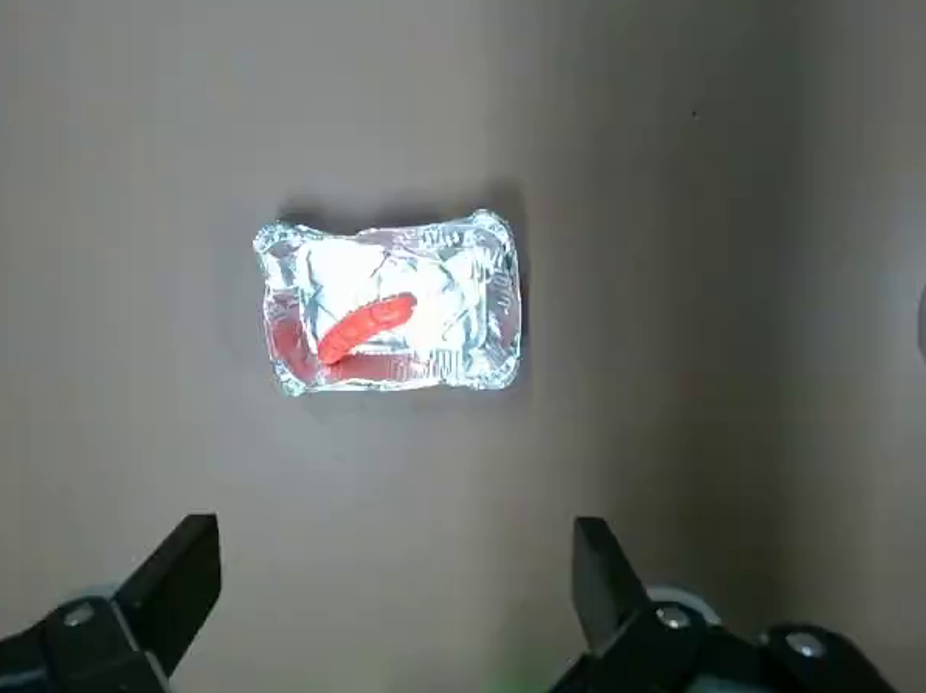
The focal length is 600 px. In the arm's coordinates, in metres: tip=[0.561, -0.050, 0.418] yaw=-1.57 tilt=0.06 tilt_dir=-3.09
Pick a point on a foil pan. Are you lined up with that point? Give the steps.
Foil pan: at (455, 303)
Where the gripper would land: (429, 305)
Gap right in the picture: about 0.024 m
Gap up in the picture: about 0.001 m
Picture right, in the arm's axes = (cos(yaw), sin(yaw)) = (cos(-1.57), sin(-1.57)) = (0.001, -1.000)
Picture up, in the arm's axes = (-sin(yaw), cos(yaw)) = (1.000, 0.001)
Move = gap right * picture right + gap up * picture up = 0.024 * (0.001, -1.000) + 0.001 * (1.000, 0.001) = (0.001, -0.024) m
Target = tip + move = (0.561, -0.050) + (0.001, -0.024) = (0.562, -0.074) m
Distance to move = sqrt(0.001^2 + (-0.024)^2) = 0.024 m
Lined up (within 0.02 m)? 0.024 >= 0.02, so no
